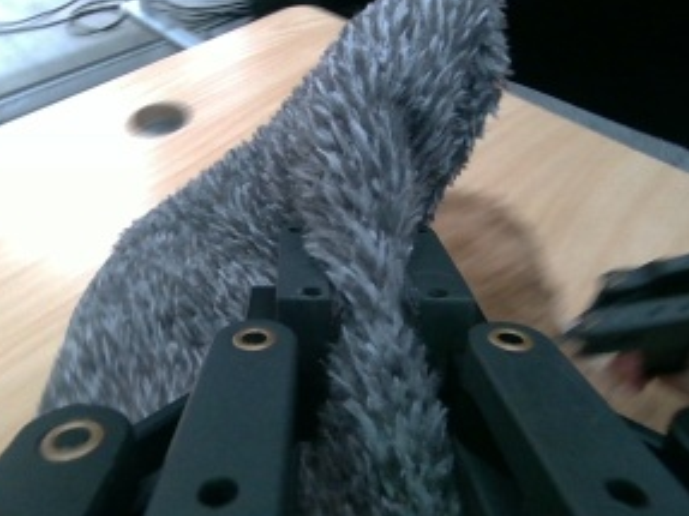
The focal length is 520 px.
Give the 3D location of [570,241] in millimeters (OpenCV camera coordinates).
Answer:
(151, -11, 357)

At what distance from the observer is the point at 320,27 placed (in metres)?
0.560

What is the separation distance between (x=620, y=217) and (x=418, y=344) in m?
0.345

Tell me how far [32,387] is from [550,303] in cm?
30.0

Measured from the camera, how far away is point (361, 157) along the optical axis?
0.099m

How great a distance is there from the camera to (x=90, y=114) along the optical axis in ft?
1.448

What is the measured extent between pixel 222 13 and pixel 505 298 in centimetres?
198.0

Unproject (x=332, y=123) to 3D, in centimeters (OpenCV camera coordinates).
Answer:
(-0.3, -2.6, 10.3)

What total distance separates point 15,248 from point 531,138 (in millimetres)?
395

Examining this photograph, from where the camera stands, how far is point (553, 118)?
0.454m

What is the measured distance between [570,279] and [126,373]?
29.5cm

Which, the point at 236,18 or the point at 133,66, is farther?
the point at 236,18

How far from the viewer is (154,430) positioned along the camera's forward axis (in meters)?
0.068

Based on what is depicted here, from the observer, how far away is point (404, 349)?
8.0cm

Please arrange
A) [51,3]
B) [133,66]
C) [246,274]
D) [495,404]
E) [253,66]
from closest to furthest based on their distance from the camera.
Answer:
[495,404]
[246,274]
[253,66]
[133,66]
[51,3]

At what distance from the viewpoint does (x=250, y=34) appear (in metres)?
0.546

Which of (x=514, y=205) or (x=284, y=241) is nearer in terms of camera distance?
(x=284, y=241)

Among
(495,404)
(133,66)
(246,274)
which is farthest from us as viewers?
(133,66)

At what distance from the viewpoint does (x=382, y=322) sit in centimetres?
8.2

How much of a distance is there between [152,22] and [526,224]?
1.954 metres

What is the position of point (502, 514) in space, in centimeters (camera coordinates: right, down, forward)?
(1.9, 3.0, 6.1)

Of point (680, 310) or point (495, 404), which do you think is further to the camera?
point (680, 310)

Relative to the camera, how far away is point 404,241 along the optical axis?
0.096 m
